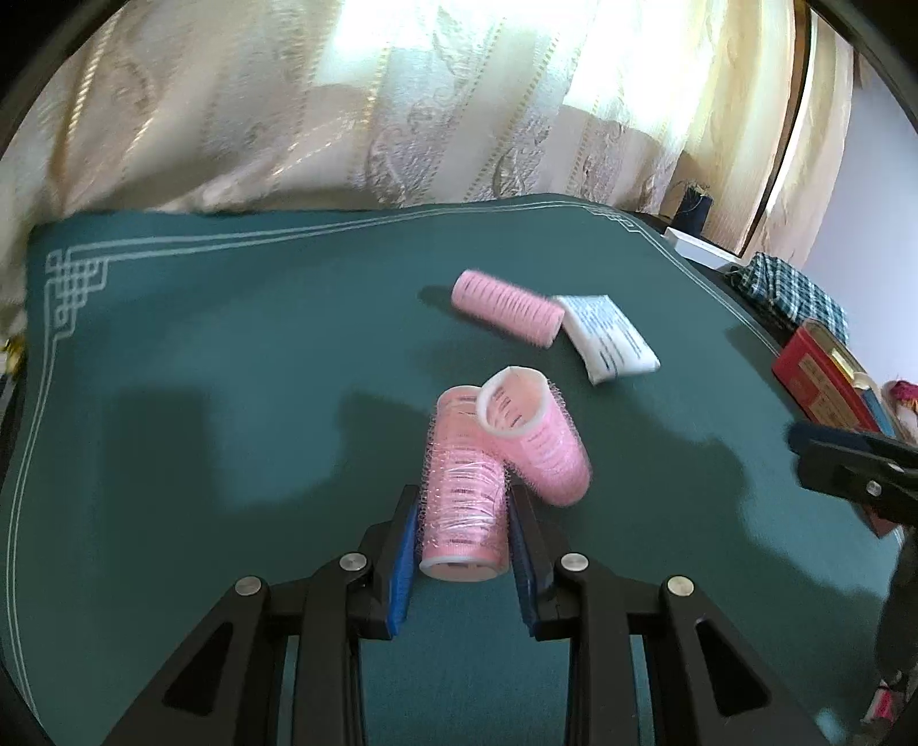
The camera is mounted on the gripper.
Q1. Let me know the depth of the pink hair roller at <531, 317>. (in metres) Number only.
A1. 0.210

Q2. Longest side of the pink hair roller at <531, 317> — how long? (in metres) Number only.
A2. 0.073

